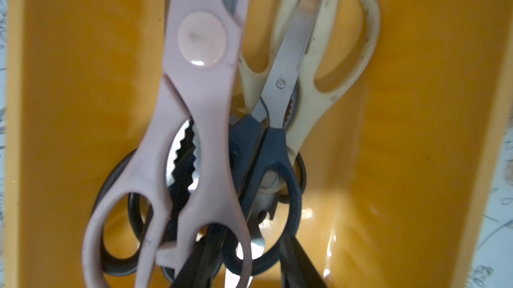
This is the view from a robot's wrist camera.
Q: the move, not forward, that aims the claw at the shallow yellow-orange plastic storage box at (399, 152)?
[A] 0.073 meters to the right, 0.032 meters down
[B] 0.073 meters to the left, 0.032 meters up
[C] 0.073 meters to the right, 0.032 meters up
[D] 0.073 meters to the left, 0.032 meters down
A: [C]
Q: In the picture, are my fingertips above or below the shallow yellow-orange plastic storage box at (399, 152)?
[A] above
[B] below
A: [B]
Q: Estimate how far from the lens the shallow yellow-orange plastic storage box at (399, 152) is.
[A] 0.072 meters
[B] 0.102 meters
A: [B]
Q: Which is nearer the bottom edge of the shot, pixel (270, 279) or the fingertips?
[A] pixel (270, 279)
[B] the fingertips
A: [A]
